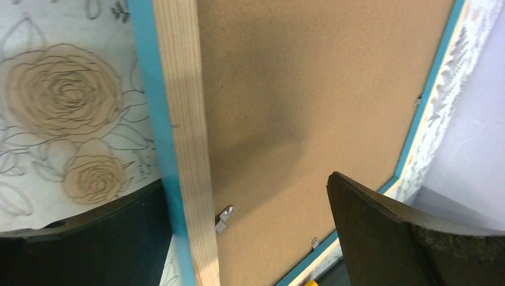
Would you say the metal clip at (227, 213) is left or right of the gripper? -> left
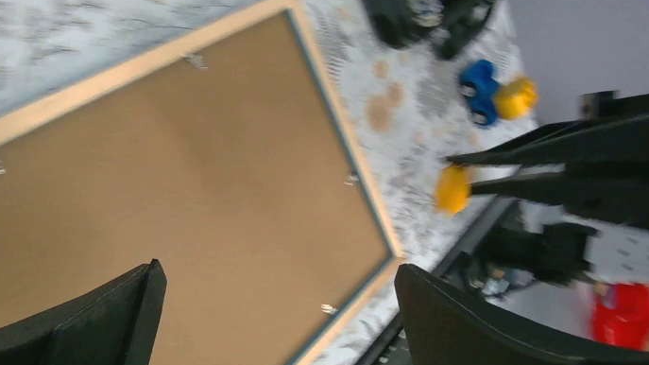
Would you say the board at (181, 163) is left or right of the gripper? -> left
